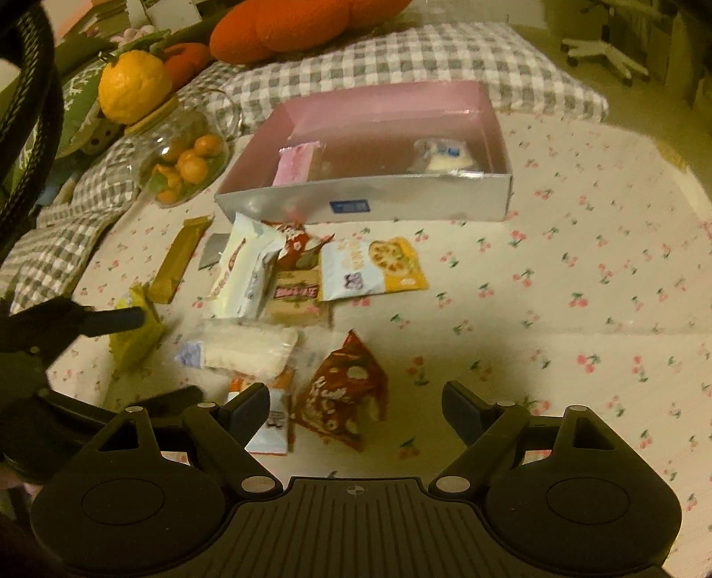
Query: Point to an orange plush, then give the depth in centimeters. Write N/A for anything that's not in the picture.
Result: (289, 26), 32 centimeters
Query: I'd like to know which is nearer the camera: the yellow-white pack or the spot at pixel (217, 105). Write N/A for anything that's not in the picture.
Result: the yellow-white pack
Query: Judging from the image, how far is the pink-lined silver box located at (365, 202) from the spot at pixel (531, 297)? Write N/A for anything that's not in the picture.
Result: 14 centimeters
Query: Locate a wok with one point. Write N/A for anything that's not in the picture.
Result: N/A
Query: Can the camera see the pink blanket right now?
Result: no
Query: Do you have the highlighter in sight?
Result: no
